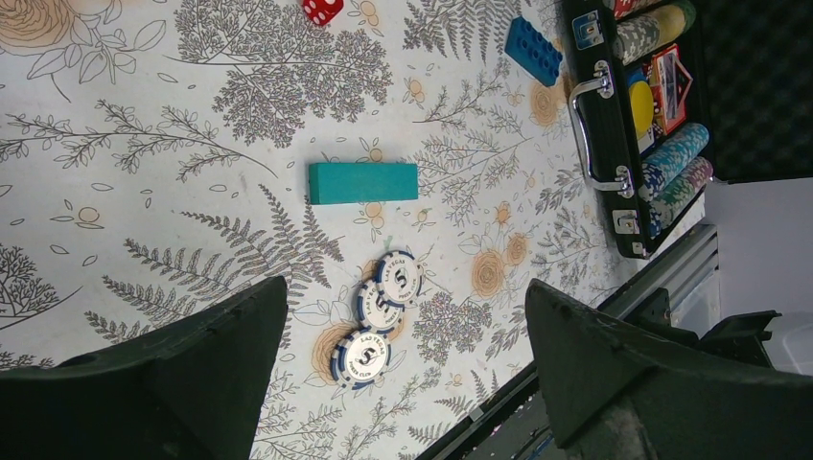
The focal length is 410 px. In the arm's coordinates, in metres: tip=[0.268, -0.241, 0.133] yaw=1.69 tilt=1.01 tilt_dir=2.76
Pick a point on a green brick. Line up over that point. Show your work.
Green brick: pixel (345, 182)
Spot straight below the gripper: (281, 259)
Gap right in the picture ≈ 0.036 m
Gap up in the picture ≈ 0.047 m
Picture right, in the arm's axes = (cos(yaw), sin(yaw)) = (cos(1.69), sin(1.69)) = (-0.119, 0.993)
Picture up, in the arm's axes = (-sin(yaw), cos(yaw)) = (-0.993, -0.119)
Move = gap right × picture right + gap up × picture up = 0.036 × (-0.119, 0.993) + 0.047 × (-0.993, -0.119) = (-0.051, 0.030) m
Goal = tip + move = (0.268, -0.241) + (-0.051, 0.030) = (0.217, -0.211) m
Length of the move = √((-0.051)² + 0.030²) = 0.059 m
Lined up already (within 0.02 m)? 0.059 ≥ 0.02, so no
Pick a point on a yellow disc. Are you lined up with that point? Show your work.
Yellow disc: pixel (641, 101)
Spot straight below the gripper: (281, 259)
Gap right in the picture ≈ 0.352 m
Gap up in the picture ≈ 0.143 m
Picture right, in the arm's axes = (cos(yaw), sin(yaw)) = (cos(1.69), sin(1.69)) = (-0.119, 0.993)
Picture up, in the arm's axes = (-sin(yaw), cos(yaw)) = (-0.993, -0.119)
Move = gap right × picture right + gap up × picture up = 0.352 × (-0.119, 0.993) + 0.143 × (-0.993, -0.119) = (-0.184, 0.333) m
Goal = tip + move = (0.268, -0.241) + (-0.184, 0.333) = (0.084, 0.092) m
Length of the move = √((-0.184)² + 0.333²) = 0.380 m
Lined up (within 0.02 m)? 0.380 ≥ 0.02, so no
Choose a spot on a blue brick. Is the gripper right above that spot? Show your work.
Blue brick: pixel (529, 48)
Spot straight below the gripper: (281, 259)
Gap right in the picture ≈ 0.214 m
Gap up in the picture ≈ 0.173 m
Picture right, in the arm's axes = (cos(yaw), sin(yaw)) = (cos(1.69), sin(1.69)) = (-0.119, 0.993)
Picture up, in the arm's axes = (-sin(yaw), cos(yaw)) = (-0.993, -0.119)
Move = gap right × picture right + gap up × picture up = 0.214 × (-0.119, 0.993) + 0.173 × (-0.993, -0.119) = (-0.197, 0.192) m
Goal = tip + move = (0.268, -0.241) + (-0.197, 0.192) = (0.071, -0.049) m
Length of the move = √((-0.197)² + 0.192²) = 0.275 m
Lined up (within 0.02 m)? 0.275 ≥ 0.02, so no
